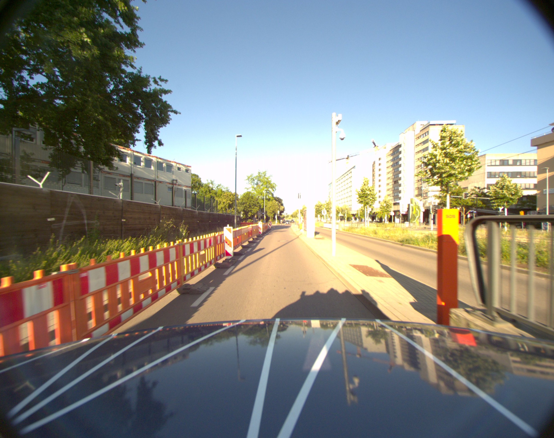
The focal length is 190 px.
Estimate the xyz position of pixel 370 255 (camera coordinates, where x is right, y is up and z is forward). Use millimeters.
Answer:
(4086, -1512, 8644)

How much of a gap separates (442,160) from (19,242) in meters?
15.6

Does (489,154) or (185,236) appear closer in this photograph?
(185,236)

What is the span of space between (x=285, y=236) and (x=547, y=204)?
4468cm

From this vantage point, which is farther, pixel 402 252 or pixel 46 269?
pixel 402 252

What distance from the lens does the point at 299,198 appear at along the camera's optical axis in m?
25.4

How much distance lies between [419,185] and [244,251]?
86.1 meters

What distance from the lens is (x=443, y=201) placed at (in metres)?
47.5

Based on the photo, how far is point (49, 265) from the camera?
4464 millimetres

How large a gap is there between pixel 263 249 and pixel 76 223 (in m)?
7.24

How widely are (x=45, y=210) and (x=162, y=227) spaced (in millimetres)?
4503

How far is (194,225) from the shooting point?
47.9 feet

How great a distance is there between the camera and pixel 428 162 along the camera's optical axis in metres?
10.2

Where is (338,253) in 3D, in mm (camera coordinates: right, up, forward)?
(2592, -1404, 8331)

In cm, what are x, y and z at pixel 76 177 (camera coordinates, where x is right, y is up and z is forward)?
(-1723, 373, 1665)

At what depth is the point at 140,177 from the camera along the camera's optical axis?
21037 mm

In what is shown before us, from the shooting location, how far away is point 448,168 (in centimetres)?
931

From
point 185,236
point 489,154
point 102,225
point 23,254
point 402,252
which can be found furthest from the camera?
point 489,154

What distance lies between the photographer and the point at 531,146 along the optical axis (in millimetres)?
33056

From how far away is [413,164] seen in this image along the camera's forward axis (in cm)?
7724

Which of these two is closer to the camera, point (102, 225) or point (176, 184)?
point (102, 225)

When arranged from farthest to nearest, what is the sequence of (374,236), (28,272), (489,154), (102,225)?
1. (489,154)
2. (374,236)
3. (102,225)
4. (28,272)

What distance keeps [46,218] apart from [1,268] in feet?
4.76
